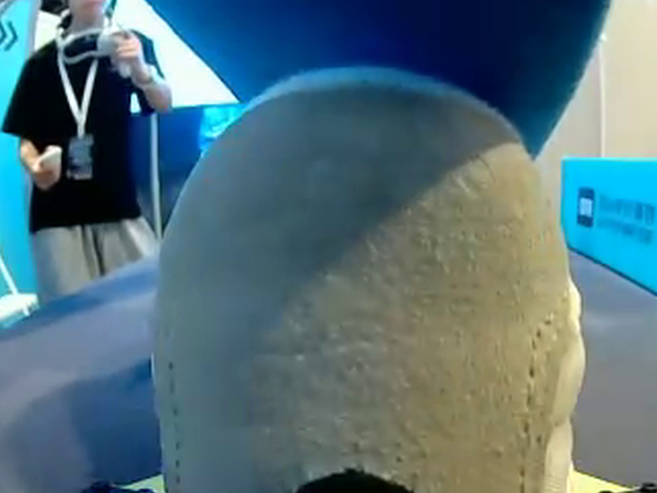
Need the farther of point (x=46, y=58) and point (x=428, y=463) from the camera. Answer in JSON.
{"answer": "point (x=46, y=58)"}
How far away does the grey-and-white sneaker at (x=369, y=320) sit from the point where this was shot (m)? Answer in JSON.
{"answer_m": 0.053}
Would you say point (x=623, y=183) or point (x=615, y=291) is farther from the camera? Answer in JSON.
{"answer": "point (x=623, y=183)"}
